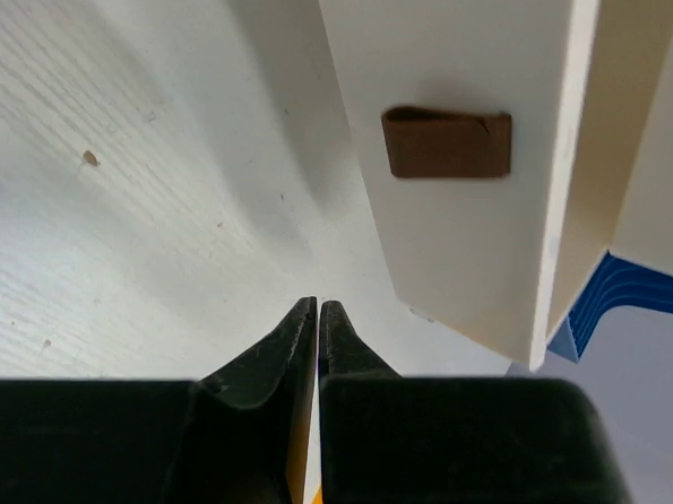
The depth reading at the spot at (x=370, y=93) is 0.142 m.
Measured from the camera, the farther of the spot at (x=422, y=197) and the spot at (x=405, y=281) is the spot at (x=405, y=281).
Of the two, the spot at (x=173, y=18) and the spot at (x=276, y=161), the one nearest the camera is the spot at (x=173, y=18).
